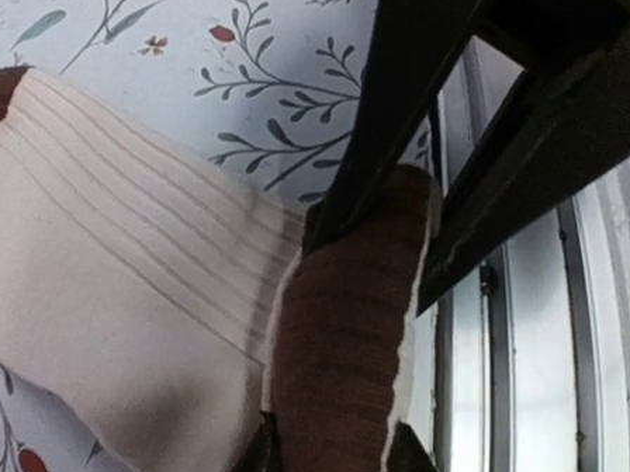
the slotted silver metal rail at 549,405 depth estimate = 11.7 centimetres
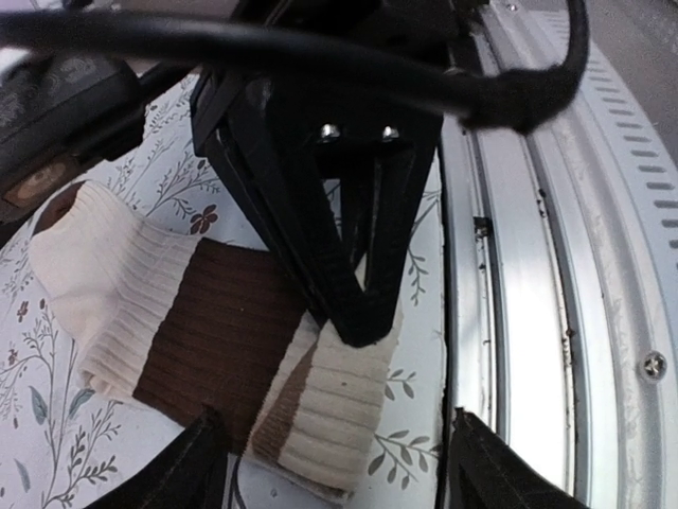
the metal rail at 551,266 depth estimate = 12.3 centimetres
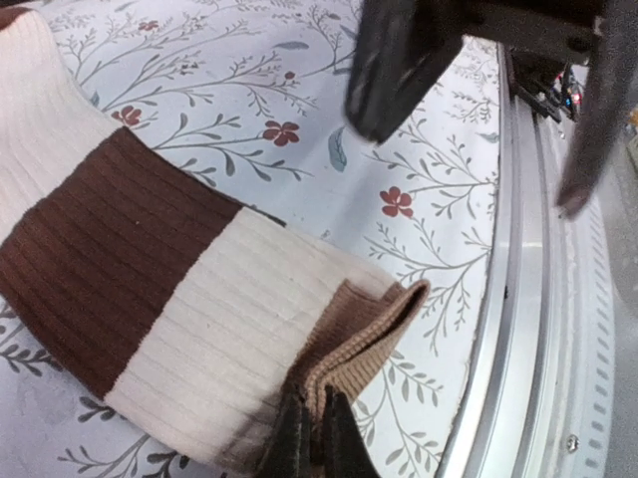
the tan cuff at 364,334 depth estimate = 9.3 centimetres
